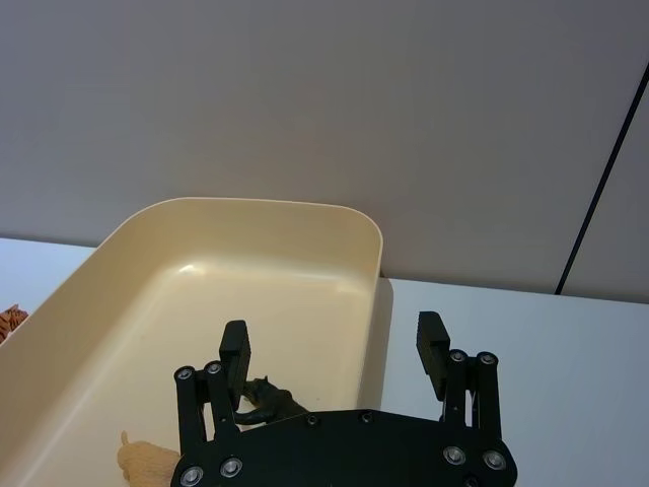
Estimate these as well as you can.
Locate the central storage box and estimate the distance from the camera (cm).
=> x=275, y=206, 35.6 centimeters
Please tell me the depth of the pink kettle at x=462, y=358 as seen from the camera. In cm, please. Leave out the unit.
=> Can't see any pink kettle.
Of the two, the black toy animal and the point at x=208, y=258, which one is farther back?
=> point at x=208, y=258
